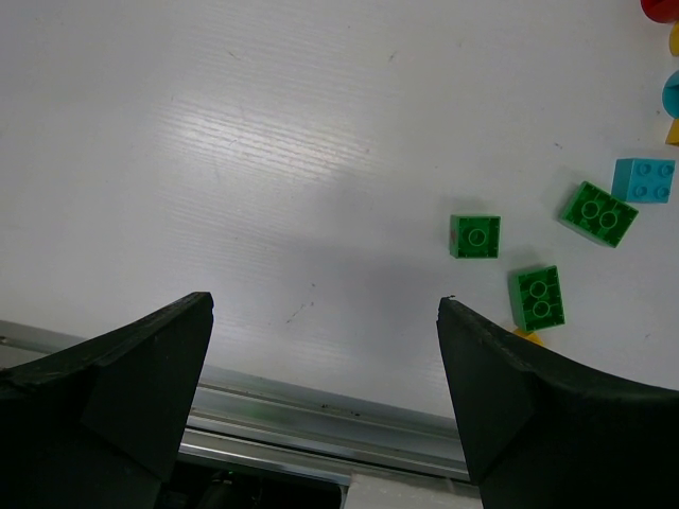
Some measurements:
Prompt: distance camera the surface at (491, 195)
A. 18 centimeters
B. 10 centimeters
C. 32 centimeters
Response: C

Prompt: Need depth of the surface at (254, 223) from the camera.
A. 17 centimeters
B. 9 centimeters
C. 62 centimeters
D. 33 centimeters
Response: D

Prompt: depth from camera for the surface at (432, 396)
A. 9 centimeters
B. 35 centimeters
C. 18 centimeters
D. 4 centimeters
Response: B

Prompt: Estimate the distance that separates the surface at (432, 396) and the surface at (105, 53).
A. 37 centimeters
B. 25 centimeters
Response: A

Prompt: Find the distance between the surface at (657, 354) and the surface at (210, 221).
A. 39 centimeters
B. 168 centimeters
C. 81 centimeters
Response: A

Prompt: the surface at (190, 194) further than 19 centimeters from cam
A. No
B. Yes
Response: B

Prompt: Camera distance of the surface at (105, 53)?
A. 31 centimeters
B. 16 centimeters
Response: A

Prompt: What's the depth to the surface at (657, 354)?
A. 20 centimeters
B. 35 centimeters
Response: B

